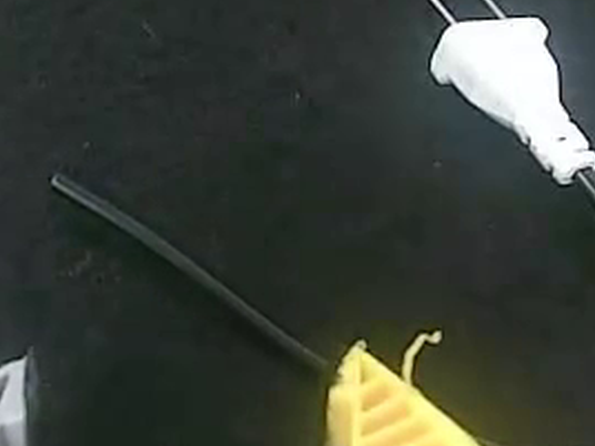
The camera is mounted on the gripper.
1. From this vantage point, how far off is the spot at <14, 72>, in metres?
0.191 metres.
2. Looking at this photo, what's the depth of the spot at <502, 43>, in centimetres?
22.3 centimetres.
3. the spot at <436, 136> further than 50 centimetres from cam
No.
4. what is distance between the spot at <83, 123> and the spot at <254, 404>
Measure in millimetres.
63 millimetres.
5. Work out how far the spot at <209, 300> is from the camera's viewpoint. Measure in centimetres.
18.7 centimetres.
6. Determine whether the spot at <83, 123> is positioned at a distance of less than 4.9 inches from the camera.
No.
